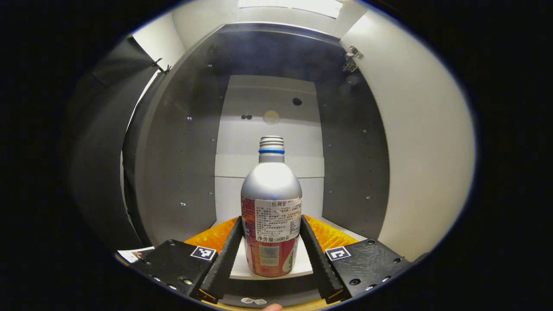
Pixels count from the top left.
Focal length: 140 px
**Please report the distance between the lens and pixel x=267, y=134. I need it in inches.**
16.3

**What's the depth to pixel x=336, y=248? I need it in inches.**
2.7

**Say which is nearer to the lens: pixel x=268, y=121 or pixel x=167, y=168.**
pixel x=167, y=168

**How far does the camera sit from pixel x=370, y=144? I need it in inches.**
8.8

